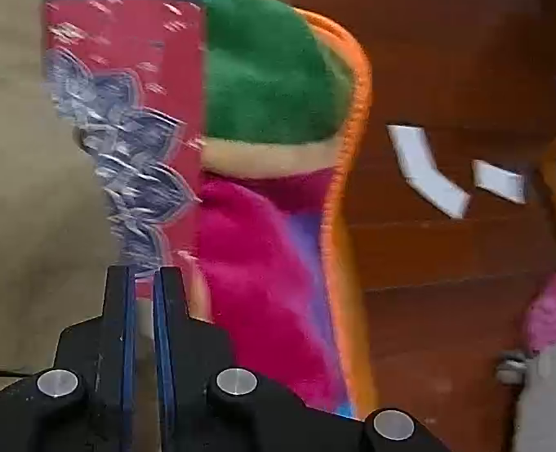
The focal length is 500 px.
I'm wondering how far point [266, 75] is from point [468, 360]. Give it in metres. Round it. 0.77 meters
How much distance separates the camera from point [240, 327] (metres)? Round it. 0.24 meters
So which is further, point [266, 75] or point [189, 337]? point [266, 75]
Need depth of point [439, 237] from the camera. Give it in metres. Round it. 0.96 meters
